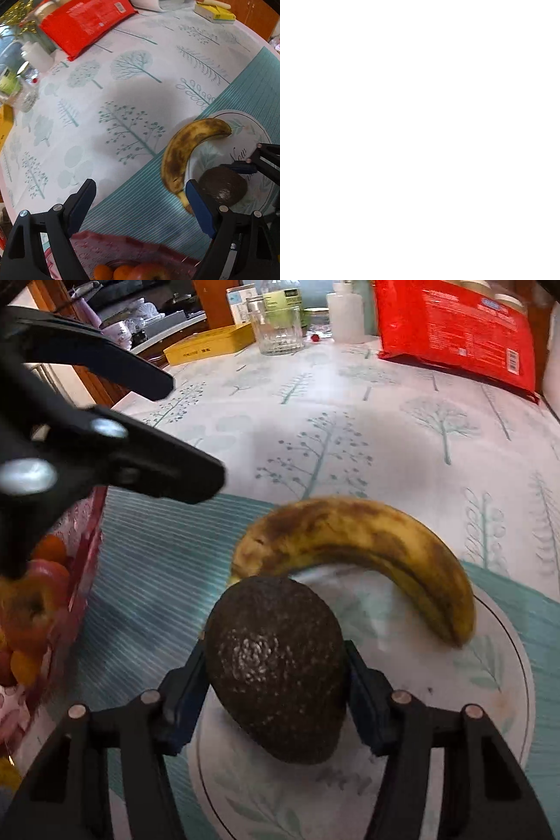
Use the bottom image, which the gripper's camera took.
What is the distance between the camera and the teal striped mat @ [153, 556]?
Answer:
17.5 cm
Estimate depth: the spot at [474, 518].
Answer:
14.6 cm
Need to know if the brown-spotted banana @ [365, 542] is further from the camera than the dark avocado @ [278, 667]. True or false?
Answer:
True
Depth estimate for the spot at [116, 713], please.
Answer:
6.5 cm
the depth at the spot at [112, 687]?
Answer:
13.2 cm
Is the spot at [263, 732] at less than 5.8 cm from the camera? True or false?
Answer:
False
